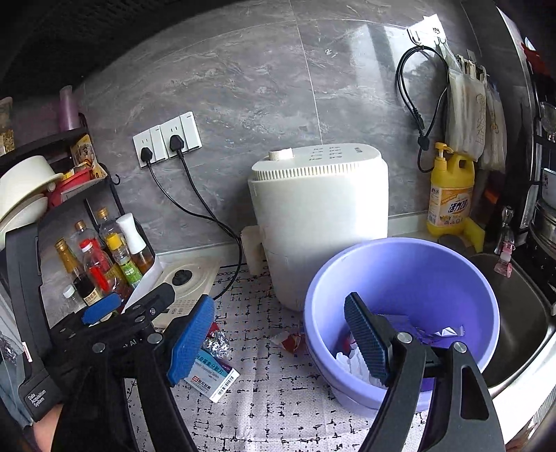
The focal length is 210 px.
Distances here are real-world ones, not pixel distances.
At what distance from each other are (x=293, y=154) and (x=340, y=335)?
0.930 feet

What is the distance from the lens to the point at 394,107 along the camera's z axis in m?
0.367

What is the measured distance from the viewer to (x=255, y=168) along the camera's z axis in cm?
27.8

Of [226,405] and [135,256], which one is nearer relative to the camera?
[226,405]

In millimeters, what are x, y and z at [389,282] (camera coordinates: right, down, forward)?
(148, 59, 252)

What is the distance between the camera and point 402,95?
0.338 metres

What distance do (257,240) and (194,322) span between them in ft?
1.051

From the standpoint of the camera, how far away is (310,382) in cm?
25.3

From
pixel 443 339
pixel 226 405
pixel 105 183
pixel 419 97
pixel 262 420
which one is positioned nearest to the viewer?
pixel 443 339

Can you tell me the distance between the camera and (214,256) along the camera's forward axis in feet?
1.802

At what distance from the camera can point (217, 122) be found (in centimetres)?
40.0

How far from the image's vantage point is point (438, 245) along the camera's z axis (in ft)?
0.660

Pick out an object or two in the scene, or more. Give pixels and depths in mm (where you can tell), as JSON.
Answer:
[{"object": "box", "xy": [212, 377], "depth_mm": 260}, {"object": "sink", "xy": [517, 313]}, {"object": "purple basin", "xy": [417, 275], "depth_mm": 229}]

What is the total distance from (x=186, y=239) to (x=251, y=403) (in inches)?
17.49

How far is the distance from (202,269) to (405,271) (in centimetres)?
44.4

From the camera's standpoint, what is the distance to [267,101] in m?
0.379

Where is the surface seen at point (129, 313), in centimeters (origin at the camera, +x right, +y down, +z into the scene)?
(-9.5, 4.8, 10.6)

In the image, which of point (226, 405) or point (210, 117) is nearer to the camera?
point (226, 405)
